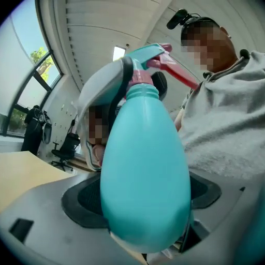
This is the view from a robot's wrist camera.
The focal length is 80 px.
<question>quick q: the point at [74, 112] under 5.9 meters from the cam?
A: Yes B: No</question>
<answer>A: Yes</answer>
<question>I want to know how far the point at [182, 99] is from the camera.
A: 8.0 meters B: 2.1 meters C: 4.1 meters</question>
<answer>B: 2.1 meters</answer>
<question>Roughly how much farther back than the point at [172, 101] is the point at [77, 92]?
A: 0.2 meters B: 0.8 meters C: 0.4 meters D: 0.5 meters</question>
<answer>D: 0.5 meters</answer>
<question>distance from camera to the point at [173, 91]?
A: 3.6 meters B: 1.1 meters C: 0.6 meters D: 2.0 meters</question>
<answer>D: 2.0 meters</answer>
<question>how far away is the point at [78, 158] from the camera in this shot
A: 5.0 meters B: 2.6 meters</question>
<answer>B: 2.6 meters</answer>
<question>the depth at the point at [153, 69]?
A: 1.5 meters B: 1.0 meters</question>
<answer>A: 1.5 meters</answer>
